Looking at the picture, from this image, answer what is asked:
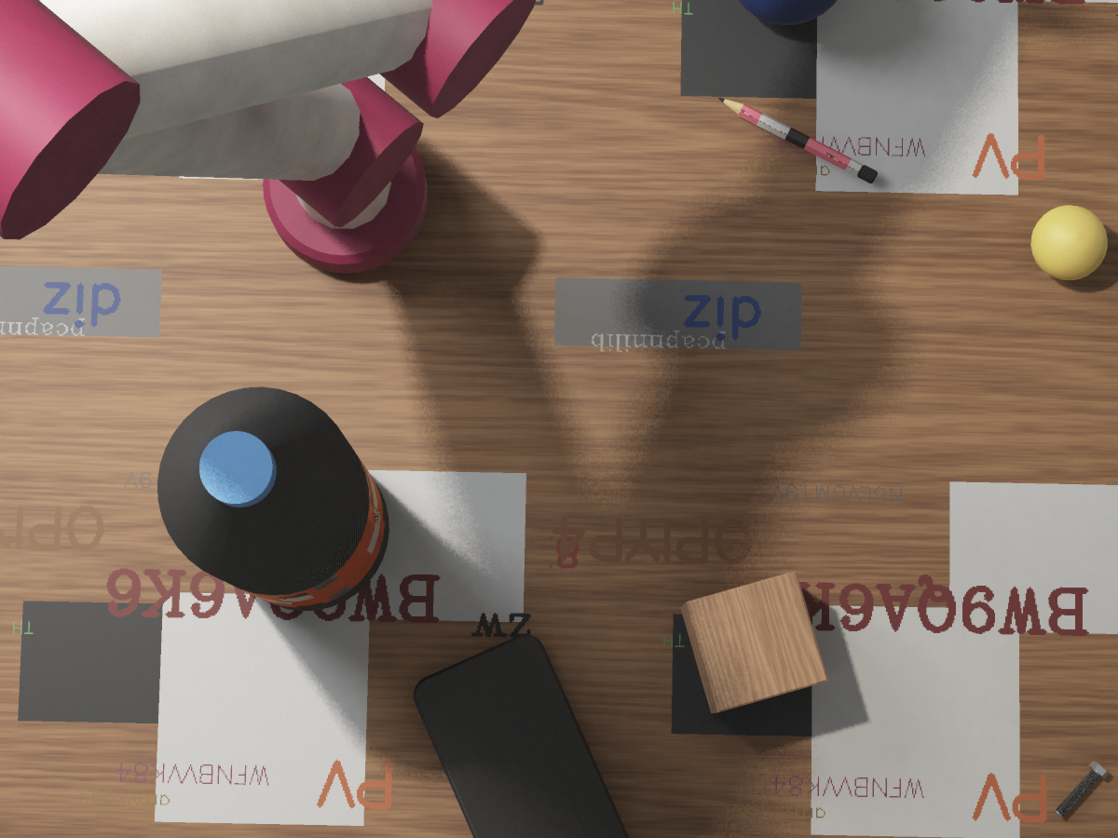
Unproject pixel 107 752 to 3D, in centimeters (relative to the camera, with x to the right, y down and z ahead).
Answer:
(-23.7, 17.5, 134.2)

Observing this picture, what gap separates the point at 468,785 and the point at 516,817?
0.03 m

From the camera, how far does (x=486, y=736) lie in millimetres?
1336

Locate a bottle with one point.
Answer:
(273, 499)

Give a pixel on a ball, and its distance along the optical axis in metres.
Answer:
(1069, 242), 1.338 metres

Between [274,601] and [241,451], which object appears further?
[274,601]

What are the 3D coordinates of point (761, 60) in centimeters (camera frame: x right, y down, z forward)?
(11.0, -19.5, 138.9)

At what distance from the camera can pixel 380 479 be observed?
1.36 meters

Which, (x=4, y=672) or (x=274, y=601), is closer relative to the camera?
(x=274, y=601)

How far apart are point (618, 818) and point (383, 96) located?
0.40 meters

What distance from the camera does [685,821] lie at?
133.9cm

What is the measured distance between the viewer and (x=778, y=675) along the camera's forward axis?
129.1 cm

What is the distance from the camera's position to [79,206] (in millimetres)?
1378

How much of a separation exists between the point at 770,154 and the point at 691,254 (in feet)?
0.23

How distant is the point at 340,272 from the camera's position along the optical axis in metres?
1.37

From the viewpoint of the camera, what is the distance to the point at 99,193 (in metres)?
1.38

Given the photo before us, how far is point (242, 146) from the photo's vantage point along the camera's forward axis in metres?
1.02

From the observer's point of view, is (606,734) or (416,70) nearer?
(416,70)

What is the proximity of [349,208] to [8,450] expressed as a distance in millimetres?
268
